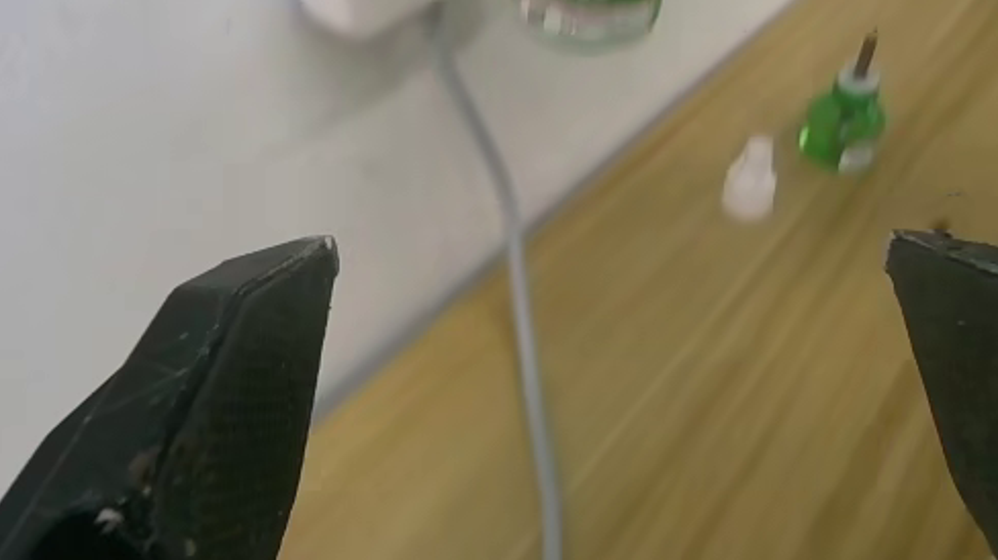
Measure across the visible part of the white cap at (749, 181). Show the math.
Real span ≈ 4.3 cm
Edges: (749, 140), (749, 221)
Span in the image = 221 - 140 = 81 px
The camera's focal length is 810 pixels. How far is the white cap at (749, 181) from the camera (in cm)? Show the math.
Distance = focal length · real span / span in the image = 810 · 4.3 / 81 = 43.0 cm
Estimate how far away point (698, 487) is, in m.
0.310
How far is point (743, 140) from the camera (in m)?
0.463
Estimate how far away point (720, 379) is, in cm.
34.6
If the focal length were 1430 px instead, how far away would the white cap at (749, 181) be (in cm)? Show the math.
Distance = focal length · real span / span in the image = 1430 · 4.3 / 81 = 75.9 cm
